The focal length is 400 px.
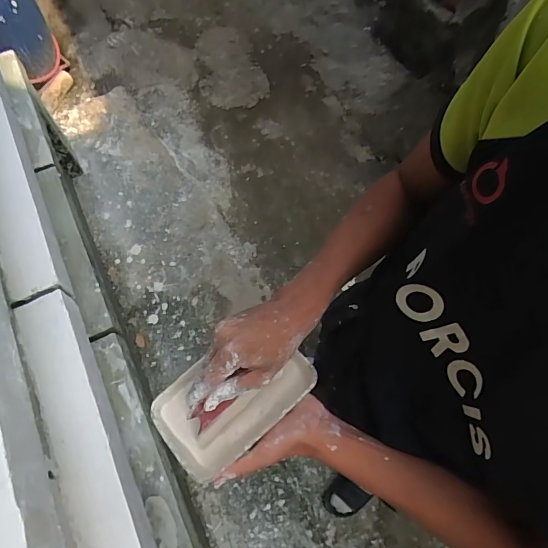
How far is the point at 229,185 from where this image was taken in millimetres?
1909

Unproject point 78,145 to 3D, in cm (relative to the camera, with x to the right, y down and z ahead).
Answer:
(-93.9, -61.5, 193.3)

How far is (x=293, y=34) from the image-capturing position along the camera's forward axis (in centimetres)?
224.7

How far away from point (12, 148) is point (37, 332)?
0.465m

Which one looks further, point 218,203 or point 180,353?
point 218,203

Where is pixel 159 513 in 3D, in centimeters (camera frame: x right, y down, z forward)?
(-25.0, 52.2, 87.9)

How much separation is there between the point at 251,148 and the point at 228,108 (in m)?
0.287

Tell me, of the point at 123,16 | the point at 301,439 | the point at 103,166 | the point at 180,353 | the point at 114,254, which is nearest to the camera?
the point at 301,439

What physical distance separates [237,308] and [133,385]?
690 millimetres

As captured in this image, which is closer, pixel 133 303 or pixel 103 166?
pixel 133 303

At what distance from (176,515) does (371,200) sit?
81.1 centimetres

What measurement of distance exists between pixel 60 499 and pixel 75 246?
73.6 centimetres

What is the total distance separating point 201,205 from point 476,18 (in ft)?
4.424

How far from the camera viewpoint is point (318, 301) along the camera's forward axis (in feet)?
1.379

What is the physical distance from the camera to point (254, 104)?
2066mm

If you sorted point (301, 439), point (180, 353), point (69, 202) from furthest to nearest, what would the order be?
1. point (180, 353)
2. point (69, 202)
3. point (301, 439)

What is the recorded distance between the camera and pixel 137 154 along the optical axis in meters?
1.968

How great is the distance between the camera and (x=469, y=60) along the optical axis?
1.607 metres

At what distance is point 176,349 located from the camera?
156.1 centimetres

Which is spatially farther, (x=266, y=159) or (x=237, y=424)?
(x=266, y=159)

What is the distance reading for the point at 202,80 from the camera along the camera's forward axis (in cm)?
215.2

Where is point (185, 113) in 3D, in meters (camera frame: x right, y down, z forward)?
(-0.456, -0.826, 2.080)

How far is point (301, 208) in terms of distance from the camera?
5.888 ft
